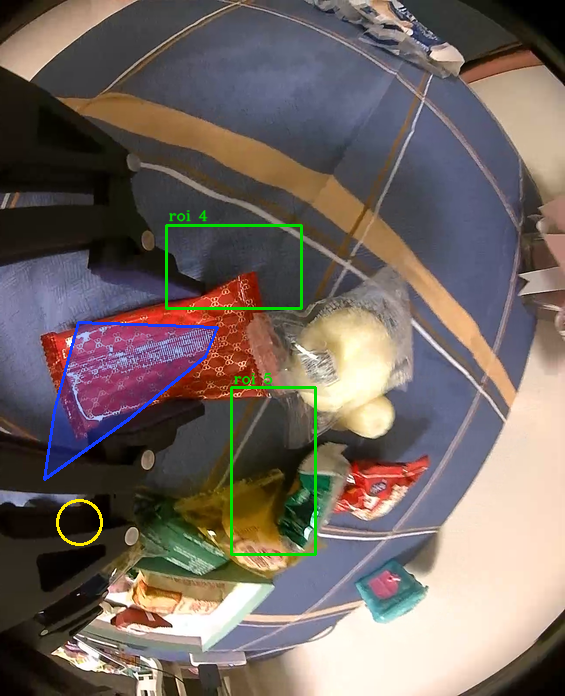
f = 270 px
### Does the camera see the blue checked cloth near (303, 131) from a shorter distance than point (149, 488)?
Yes

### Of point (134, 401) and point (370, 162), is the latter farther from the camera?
Yes

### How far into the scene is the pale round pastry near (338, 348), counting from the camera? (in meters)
0.137 m

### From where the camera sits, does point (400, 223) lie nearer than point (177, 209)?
No

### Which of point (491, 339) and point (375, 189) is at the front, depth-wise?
Point (375, 189)

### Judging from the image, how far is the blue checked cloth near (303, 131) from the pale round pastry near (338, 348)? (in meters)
0.154 m

